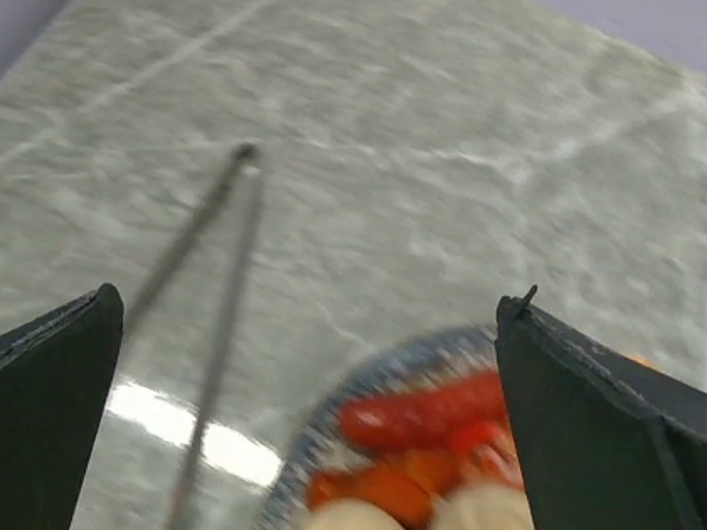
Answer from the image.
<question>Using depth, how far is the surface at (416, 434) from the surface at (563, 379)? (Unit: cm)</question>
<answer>Just about 22.3 centimetres.</answer>
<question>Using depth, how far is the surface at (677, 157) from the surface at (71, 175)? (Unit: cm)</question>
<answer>Just about 39.9 centimetres.</answer>
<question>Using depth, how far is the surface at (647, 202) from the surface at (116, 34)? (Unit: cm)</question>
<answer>Just about 37.0 centimetres.</answer>
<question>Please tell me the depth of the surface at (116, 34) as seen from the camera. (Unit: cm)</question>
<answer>Roughly 42.9 centimetres.</answer>
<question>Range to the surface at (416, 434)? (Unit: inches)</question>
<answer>It's 12.7 inches away.</answer>
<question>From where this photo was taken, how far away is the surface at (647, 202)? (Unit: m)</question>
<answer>Approximately 0.437 metres.</answer>
